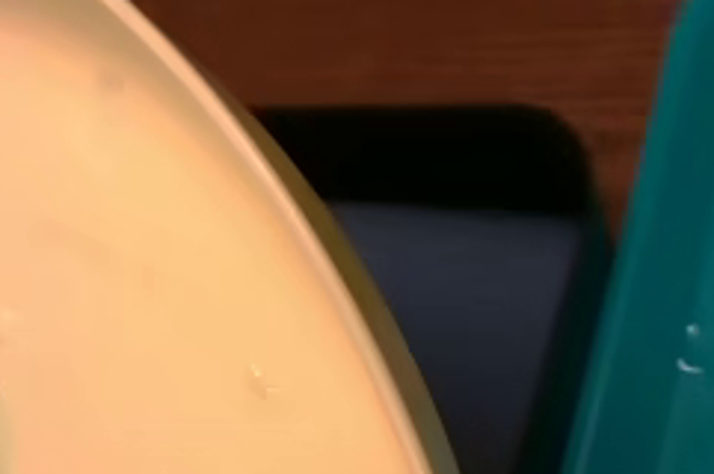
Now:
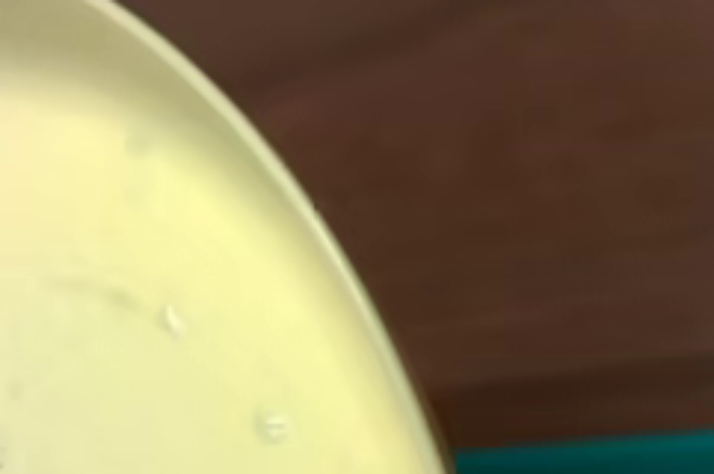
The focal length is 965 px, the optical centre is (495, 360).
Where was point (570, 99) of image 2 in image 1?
out of view
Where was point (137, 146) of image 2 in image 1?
moved
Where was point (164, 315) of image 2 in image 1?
moved
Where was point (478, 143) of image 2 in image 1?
out of view
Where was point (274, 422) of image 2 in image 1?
moved
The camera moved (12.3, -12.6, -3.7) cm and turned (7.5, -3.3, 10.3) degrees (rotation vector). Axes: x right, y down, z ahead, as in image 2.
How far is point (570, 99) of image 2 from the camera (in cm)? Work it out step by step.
Same point in image 1: out of view, so can't triangulate
Depth ~ 30.8 cm
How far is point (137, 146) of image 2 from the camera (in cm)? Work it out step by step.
Same point in image 1: it moved, so can't triangulate
Depth ~ 11.4 cm
